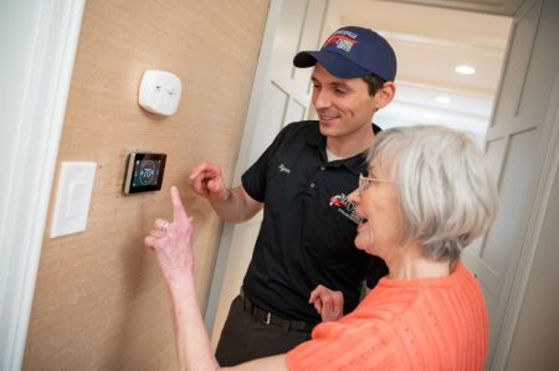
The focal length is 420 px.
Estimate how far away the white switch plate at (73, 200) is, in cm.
75.0
